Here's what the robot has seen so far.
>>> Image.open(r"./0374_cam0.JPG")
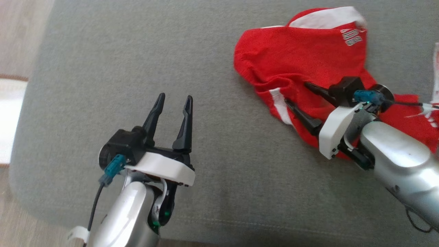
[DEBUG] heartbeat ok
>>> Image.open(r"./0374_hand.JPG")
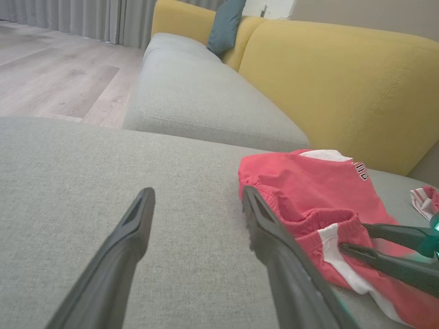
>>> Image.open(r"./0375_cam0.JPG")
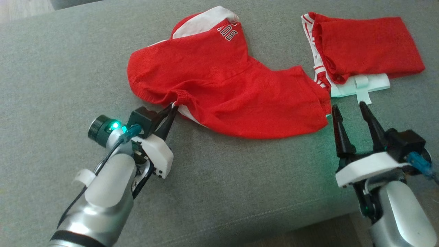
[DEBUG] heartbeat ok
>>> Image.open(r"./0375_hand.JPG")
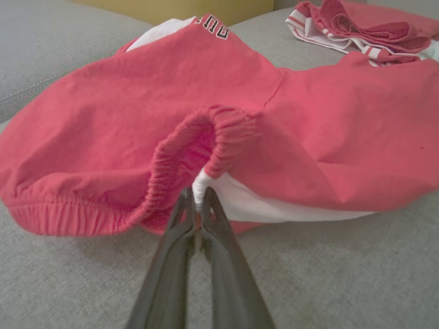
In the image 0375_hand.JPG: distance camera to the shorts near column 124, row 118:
12.2 centimeters
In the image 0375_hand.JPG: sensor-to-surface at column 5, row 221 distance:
12.6 centimeters
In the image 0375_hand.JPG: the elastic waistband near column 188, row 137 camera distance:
10.1 centimeters
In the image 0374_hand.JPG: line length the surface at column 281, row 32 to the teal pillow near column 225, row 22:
75.0 centimeters
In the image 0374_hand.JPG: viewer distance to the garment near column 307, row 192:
26.1 centimeters
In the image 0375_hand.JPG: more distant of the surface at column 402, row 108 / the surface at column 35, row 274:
the surface at column 402, row 108
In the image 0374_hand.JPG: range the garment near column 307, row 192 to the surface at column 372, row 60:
57.5 centimeters
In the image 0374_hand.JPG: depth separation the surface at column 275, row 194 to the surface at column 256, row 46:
112.1 centimeters
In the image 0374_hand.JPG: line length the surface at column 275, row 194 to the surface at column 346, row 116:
56.7 centimeters
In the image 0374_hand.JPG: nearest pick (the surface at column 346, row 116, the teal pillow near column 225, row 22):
the surface at column 346, row 116
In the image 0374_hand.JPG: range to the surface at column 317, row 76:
81.2 centimeters
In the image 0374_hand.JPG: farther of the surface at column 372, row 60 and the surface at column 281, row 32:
the surface at column 281, row 32
